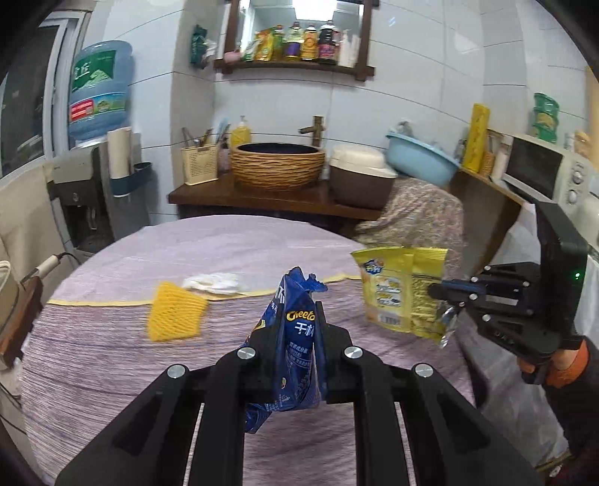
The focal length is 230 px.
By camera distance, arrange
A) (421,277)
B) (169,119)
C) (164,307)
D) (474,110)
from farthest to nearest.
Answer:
(474,110) → (169,119) → (164,307) → (421,277)

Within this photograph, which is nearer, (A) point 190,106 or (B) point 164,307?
(B) point 164,307

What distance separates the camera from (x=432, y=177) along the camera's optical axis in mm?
733

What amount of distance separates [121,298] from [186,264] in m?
0.145

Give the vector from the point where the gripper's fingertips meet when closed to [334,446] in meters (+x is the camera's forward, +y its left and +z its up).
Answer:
(0.046, -0.037, -0.174)

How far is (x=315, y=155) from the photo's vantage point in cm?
75.1

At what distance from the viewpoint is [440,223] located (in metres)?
0.739

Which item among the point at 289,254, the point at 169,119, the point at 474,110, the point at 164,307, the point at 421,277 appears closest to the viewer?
the point at 421,277

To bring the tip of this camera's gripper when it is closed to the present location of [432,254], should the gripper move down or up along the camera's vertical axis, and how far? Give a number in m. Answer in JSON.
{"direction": "up", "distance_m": 0.032}

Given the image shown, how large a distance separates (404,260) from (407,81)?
1144 mm

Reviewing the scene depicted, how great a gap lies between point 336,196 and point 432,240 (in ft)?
1.336

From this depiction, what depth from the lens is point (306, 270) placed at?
429 millimetres

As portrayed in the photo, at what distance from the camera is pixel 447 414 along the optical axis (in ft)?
0.144

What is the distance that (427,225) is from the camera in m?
0.745

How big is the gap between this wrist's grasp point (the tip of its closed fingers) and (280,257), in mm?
326

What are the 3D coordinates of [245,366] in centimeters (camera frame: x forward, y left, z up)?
(6.7, 1.8, -3.8)

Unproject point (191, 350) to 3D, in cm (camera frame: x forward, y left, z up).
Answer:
(26.0, 14.3, -13.2)

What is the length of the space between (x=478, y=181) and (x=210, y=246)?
129.8 cm

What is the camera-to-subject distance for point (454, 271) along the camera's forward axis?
2.767 ft

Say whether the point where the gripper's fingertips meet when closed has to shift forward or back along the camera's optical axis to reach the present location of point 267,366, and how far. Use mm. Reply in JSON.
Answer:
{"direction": "back", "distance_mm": 61}

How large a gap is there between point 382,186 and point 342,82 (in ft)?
2.069

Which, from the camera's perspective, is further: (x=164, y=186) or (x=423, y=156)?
(x=164, y=186)

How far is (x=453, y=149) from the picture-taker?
3.211ft

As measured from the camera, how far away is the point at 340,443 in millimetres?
180

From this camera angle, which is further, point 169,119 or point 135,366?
point 169,119

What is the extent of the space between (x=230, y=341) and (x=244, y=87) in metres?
1.122

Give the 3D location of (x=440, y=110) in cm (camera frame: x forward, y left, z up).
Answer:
(87.3, -74.2, 74.5)
